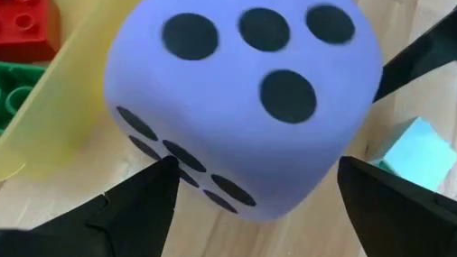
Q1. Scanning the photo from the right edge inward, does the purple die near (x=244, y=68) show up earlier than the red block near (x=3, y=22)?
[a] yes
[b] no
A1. a

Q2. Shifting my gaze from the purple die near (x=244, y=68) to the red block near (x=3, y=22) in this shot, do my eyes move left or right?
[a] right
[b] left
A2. b

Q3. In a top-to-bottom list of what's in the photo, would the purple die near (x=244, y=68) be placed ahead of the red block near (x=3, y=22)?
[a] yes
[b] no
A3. b

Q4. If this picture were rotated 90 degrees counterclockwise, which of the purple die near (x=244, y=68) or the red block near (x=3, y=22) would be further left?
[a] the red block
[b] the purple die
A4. a

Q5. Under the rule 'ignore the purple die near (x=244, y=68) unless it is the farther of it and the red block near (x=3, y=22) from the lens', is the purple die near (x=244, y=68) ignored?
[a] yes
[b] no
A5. a

